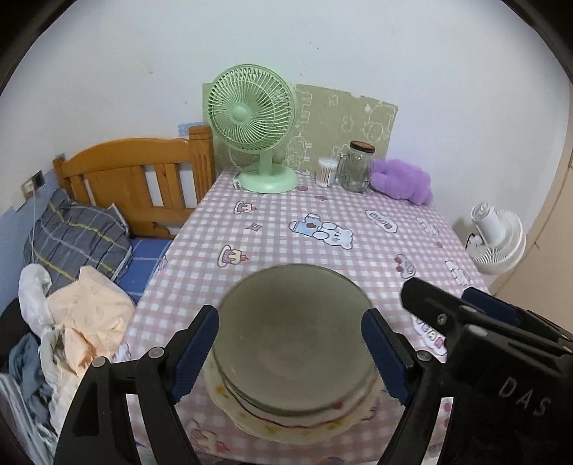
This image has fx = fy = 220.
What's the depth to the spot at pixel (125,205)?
Looks like 29.6 inches.
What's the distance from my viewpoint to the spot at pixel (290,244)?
Estimated at 16.2 inches.
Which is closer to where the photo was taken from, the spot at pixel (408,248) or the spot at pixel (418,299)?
the spot at pixel (418,299)
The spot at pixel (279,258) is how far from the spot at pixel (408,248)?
About 11.3 inches, straight-line.
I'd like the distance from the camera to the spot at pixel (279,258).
The spot at pixel (279,258) sits about 15.0 inches away.
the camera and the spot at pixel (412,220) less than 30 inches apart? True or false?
True
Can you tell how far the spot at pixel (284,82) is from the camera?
13.3 inches.
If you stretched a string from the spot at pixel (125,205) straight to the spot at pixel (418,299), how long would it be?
About 41.0 inches, straight-line.
